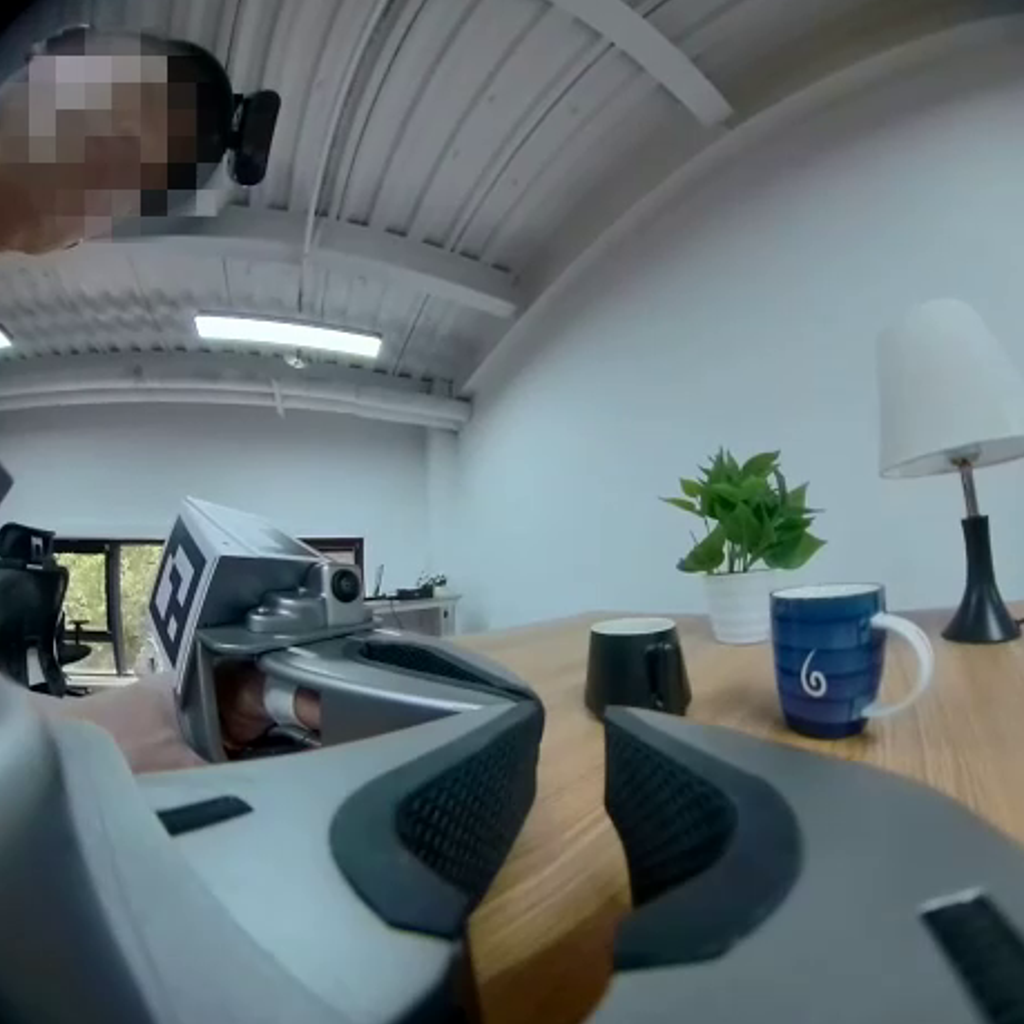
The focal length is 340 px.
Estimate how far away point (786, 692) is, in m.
0.185
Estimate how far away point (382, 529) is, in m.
2.918
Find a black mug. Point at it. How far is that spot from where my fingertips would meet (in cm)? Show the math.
Where the fingertips would meet: at (541, 700), depth ≈ 10.7 cm
Black mug: at (632, 670), depth ≈ 23.4 cm
Forward = object depth − fingertip depth = 23.4 − 10.7 = 12.7 cm
Right of the fingertips ≈ 5.8 cm
Down from the fingertips ≈ 4.0 cm
Straight-line distance = √(forward² + right² + down²) = √(12.7² + 5.8² + 4.0²) = 14.5 cm
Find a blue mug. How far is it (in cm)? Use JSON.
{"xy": [826, 661], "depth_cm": 15.9}
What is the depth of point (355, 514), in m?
2.794
